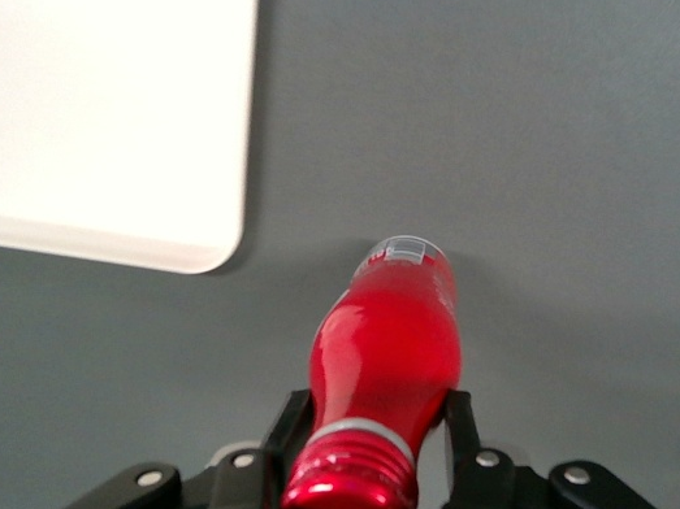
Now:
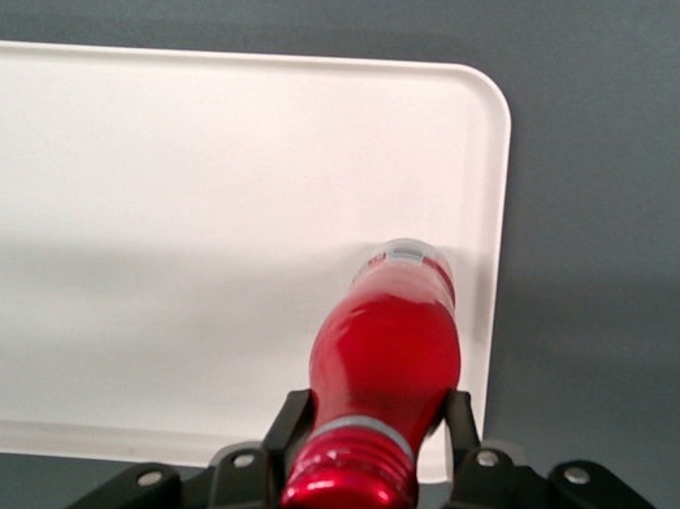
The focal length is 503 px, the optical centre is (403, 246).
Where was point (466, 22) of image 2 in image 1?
out of view
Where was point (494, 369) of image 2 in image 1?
[263, 163]
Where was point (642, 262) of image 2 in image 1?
[418, 54]
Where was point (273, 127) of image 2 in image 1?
out of view
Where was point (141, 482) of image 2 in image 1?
on the gripper
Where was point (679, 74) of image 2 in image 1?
out of view
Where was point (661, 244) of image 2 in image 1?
[437, 34]
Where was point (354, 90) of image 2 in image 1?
out of view
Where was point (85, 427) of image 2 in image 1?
out of view
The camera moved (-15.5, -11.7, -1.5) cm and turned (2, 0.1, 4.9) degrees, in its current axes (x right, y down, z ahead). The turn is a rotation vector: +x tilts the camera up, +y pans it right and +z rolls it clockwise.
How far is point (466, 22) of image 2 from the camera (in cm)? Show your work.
Match in image 1: out of view, so can't triangulate
Depth ≈ 29.6 cm
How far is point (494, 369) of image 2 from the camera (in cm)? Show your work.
Match in image 1: (263, 163)
Lens distortion: small
Corrected for the turn = (263, 163) rotated by (-2, -0.1, -4.9) degrees = (257, 193)
Parallax in x = 257 − 494 = -237 px
Pixels from centre = 257 − 403 = -146 px
Depth = (focal length × move right − pixels from centre × move ahead) ÷ parallax = (503 × (-15.5) − (-146) × (-1.5)) ÷ (-237) = (-7796.5 − 219) ÷ (-237) = -8015.5 ÷ (-237) = 33.8 cm
